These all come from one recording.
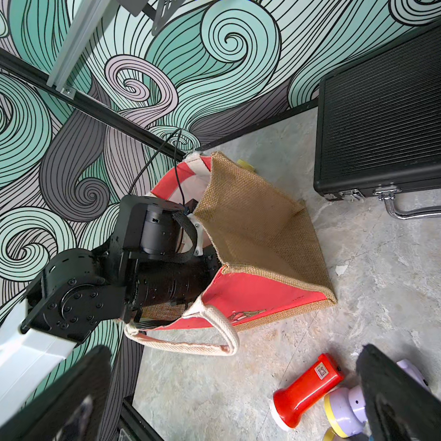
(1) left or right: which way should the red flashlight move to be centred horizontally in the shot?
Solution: left
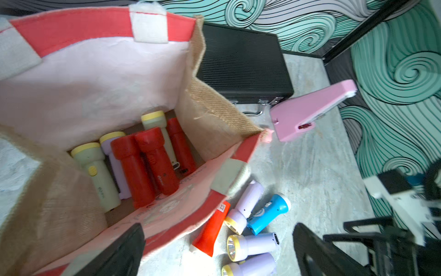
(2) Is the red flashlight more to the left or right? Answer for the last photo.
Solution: left
